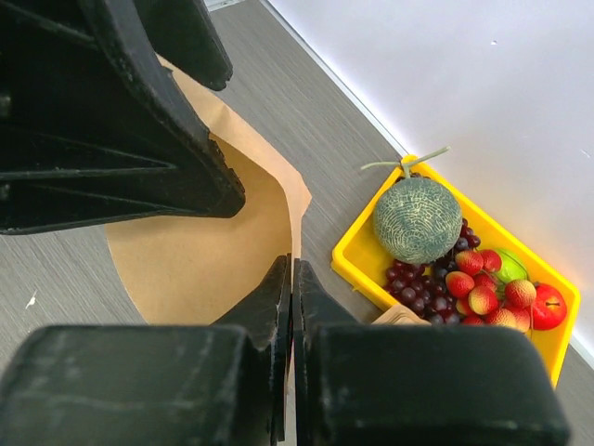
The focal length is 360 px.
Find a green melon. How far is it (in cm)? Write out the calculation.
Location: (418, 214)
Edges: (387, 250), (448, 190)
Apparent size = sqrt((448 - 387)^2 + (250 - 190)^2) = 86 px
Actual size ≈ 11.3 cm
Distance from the camera = focal length * actual size / apparent size = 360 * 11.3 / 86 = 47.3 cm
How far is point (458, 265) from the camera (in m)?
0.54
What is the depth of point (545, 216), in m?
0.57
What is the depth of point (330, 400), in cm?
3.1
